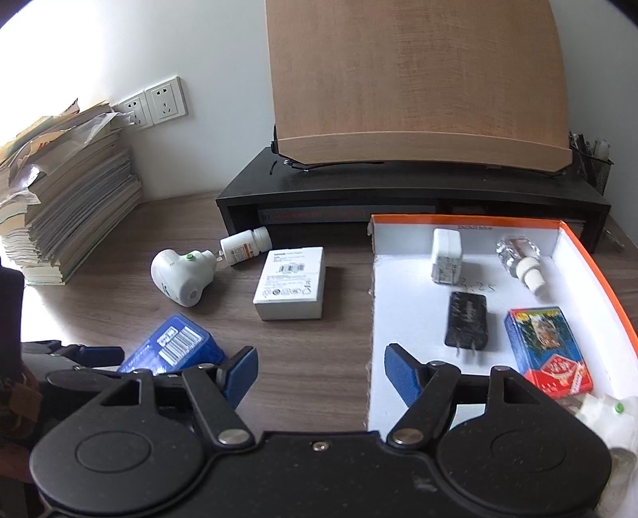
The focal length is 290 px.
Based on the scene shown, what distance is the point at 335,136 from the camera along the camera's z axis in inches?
12.40

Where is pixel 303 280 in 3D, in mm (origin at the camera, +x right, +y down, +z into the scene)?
(-15, 1, 273)

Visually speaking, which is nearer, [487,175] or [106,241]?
[487,175]

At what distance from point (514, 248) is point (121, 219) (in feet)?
2.31

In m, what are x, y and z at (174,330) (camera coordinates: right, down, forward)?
(-0.128, 0.045, 0.236)

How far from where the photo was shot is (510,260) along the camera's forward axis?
0.854ft

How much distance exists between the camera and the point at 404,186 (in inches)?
11.18

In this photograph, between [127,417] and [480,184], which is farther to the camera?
[480,184]

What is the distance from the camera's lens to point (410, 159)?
1.020ft

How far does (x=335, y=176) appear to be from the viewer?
323 mm

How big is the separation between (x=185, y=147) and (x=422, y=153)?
45.0cm

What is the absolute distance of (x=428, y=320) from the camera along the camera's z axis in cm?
24.6

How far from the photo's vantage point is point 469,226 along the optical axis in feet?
0.92

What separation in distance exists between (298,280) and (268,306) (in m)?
0.04

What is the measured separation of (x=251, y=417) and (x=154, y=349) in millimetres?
102

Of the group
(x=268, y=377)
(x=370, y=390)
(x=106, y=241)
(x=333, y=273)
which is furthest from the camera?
(x=106, y=241)

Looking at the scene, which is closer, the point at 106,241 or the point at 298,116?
the point at 298,116

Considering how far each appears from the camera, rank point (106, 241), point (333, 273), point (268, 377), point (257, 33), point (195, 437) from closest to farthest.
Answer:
point (195, 437) < point (268, 377) < point (333, 273) < point (257, 33) < point (106, 241)

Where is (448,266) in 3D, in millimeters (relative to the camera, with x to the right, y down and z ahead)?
(117, -11, 255)

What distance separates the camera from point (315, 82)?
0.30 m

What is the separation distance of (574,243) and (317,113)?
1.084 ft

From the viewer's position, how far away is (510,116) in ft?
0.88

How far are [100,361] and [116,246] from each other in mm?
344
